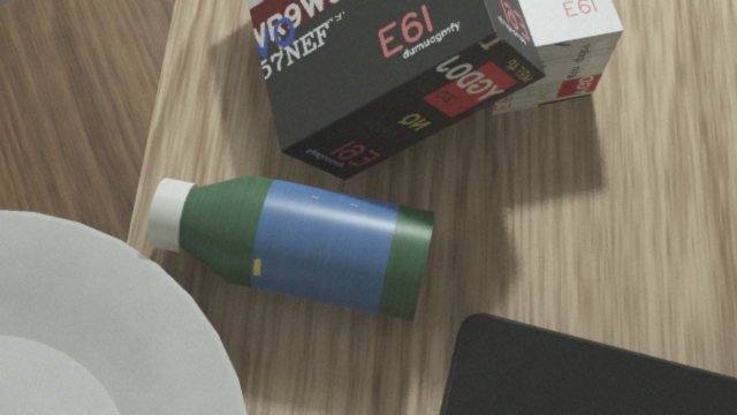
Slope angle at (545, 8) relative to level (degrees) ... 0°
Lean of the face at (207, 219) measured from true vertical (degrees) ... 60°
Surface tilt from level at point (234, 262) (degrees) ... 58°
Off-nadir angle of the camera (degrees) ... 24°
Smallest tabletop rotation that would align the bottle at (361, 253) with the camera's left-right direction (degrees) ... 12°
